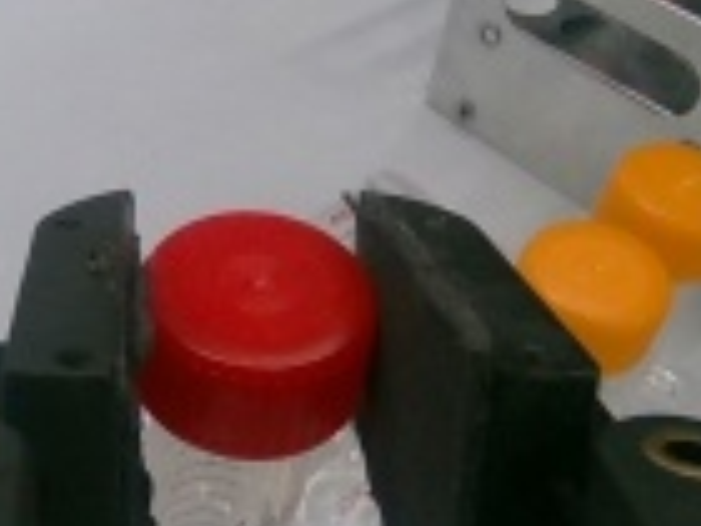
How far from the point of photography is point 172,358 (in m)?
0.095

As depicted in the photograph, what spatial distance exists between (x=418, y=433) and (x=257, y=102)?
0.292 metres

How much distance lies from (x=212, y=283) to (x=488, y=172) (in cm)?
27.2

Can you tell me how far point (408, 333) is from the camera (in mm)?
96

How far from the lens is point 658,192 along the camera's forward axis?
0.564ft

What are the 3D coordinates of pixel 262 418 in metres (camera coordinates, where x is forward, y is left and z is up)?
(0.094, 0.008, -0.013)

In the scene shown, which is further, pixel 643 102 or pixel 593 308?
pixel 643 102

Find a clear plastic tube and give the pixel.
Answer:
[257,333]

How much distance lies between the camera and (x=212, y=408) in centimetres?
9.4

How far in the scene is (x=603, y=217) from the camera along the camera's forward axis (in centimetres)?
17.7

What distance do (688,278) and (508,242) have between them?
16.8cm

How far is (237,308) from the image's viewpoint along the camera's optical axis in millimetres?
98

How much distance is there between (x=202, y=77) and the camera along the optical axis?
1.239 feet

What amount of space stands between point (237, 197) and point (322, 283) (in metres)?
0.240

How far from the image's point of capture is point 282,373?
3.69 inches

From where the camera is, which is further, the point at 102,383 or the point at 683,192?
the point at 683,192

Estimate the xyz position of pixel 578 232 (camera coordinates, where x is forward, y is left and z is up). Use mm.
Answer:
(162, -31, 4)

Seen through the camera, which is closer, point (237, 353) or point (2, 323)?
point (237, 353)
